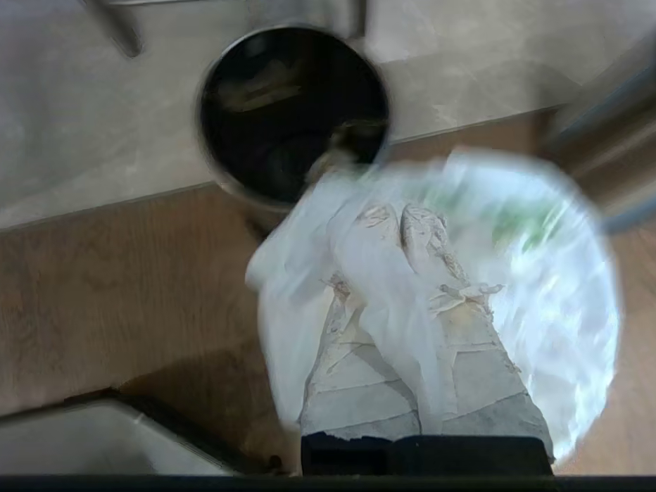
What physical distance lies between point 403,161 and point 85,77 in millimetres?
567

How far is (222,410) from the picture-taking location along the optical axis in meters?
0.71

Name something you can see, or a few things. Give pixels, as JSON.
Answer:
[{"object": "trash bag", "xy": [561, 295]}, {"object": "steel bin", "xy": [293, 111]}]

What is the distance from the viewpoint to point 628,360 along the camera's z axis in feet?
2.22

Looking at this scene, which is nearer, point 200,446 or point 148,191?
point 200,446

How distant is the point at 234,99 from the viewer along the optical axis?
1.691ft

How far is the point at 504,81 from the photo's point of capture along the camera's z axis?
2.584 feet

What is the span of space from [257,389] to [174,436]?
23.5cm

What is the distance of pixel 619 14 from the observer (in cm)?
80.8

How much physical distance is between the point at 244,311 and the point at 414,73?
50.0cm

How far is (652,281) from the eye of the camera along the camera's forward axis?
2.261 ft

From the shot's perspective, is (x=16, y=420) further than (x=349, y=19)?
No

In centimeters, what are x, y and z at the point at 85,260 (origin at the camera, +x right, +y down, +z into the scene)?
(-38.6, 2.3, 75.2)

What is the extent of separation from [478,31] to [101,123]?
2.224 ft

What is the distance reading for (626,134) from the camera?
558 mm

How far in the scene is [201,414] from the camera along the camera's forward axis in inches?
27.97

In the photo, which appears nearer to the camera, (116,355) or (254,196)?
(254,196)

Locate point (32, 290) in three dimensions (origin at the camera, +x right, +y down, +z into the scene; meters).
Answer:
(-0.465, 0.070, 0.745)
